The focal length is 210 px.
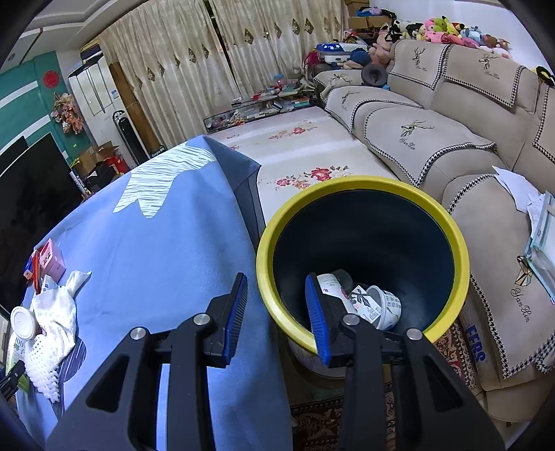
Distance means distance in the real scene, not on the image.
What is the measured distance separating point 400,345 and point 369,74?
2056 mm

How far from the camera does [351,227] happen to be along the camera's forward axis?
30.4cm

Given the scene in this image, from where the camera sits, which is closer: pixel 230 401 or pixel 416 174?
pixel 230 401

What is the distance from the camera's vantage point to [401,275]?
29.6cm

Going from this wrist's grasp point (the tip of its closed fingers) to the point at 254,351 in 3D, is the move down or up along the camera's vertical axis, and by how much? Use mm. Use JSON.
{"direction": "down", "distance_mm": 53}

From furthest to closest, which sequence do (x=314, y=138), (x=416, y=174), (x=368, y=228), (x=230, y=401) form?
(x=314, y=138) > (x=416, y=174) > (x=368, y=228) > (x=230, y=401)

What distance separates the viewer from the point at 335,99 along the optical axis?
1.427 meters

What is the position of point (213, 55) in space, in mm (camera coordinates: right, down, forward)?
(-744, -2053, 1852)

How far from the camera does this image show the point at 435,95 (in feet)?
2.989

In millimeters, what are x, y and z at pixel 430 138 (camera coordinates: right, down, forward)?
(639, -367, 652)

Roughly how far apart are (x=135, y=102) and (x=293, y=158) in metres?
2.308

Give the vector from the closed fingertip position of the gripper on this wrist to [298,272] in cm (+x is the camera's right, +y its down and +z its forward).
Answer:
(3.1, 2.8, 17.0)

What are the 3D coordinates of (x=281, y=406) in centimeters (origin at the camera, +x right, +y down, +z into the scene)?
(0.4, 13.1, 11.6)

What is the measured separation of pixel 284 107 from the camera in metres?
2.063

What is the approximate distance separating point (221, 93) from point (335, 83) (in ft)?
4.863

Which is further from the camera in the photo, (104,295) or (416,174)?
(416,174)

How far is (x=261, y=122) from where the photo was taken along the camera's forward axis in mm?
2017

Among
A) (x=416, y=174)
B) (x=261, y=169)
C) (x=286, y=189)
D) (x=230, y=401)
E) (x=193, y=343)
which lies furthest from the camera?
(x=261, y=169)

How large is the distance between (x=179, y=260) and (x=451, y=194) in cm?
79.0

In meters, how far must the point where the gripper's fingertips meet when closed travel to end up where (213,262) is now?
0.077

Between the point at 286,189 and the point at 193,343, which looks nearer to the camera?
the point at 193,343

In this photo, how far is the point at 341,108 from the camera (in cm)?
133.6

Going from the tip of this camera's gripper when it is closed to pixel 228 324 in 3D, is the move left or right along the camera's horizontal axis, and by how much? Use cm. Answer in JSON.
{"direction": "left", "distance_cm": 2.0}

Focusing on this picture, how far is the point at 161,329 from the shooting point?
138 millimetres

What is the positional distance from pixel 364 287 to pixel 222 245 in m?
0.281

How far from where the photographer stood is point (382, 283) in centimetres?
34.0

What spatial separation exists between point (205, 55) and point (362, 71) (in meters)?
1.790
